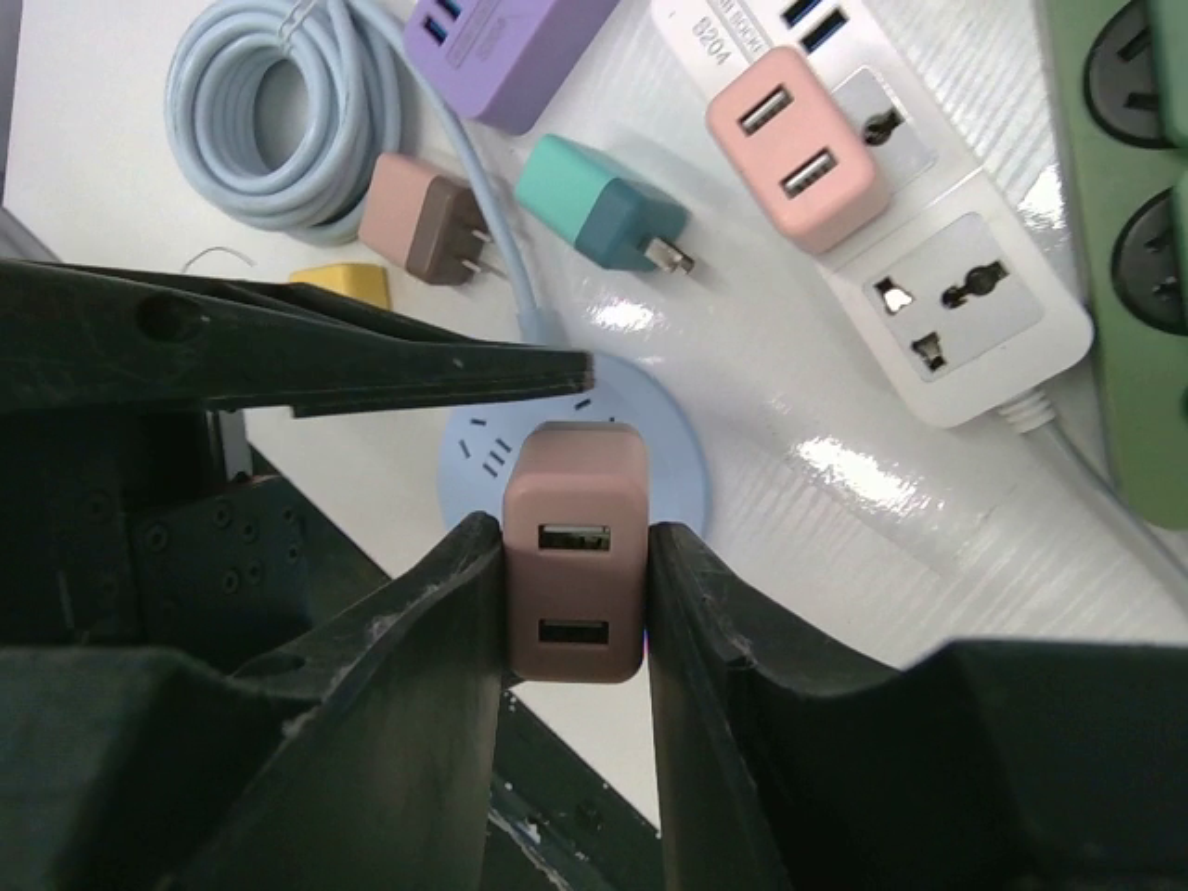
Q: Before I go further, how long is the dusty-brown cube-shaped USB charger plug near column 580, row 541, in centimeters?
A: I'd put the dusty-brown cube-shaped USB charger plug near column 580, row 541 at 4.9 centimeters.
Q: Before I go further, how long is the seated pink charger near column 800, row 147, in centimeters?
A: I'd put the seated pink charger near column 800, row 147 at 4.8 centimeters.
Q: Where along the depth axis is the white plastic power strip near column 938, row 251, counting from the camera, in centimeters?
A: Its depth is about 19.4 centimeters.
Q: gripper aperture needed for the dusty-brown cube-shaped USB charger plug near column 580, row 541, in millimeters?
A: Probably around 25 millimeters.
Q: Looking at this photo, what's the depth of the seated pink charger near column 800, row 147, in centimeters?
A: 16.4 centimeters, roughly.
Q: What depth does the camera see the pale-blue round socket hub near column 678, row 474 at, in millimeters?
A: About 251 millimeters from the camera.
